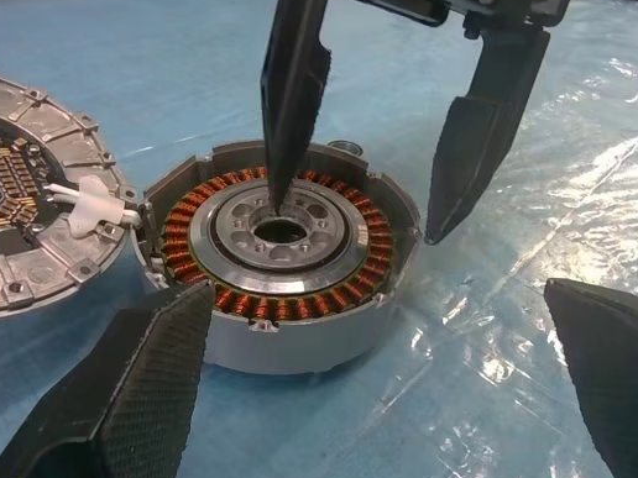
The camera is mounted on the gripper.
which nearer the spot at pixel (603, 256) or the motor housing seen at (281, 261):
The motor housing seen at (281, 261)
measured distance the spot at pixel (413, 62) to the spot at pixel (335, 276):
11 inches
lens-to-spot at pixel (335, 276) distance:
6 inches
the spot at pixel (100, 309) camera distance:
6 inches
